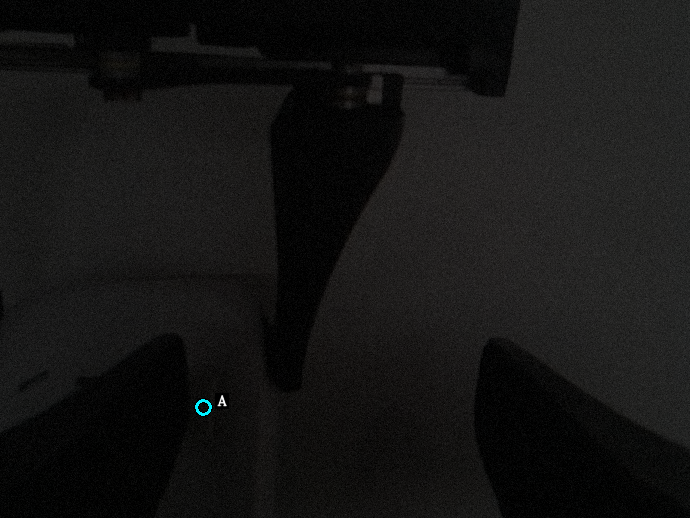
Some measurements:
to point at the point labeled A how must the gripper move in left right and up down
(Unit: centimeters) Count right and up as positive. -2.9, -0.6
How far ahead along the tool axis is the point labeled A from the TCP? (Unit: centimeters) 0.7
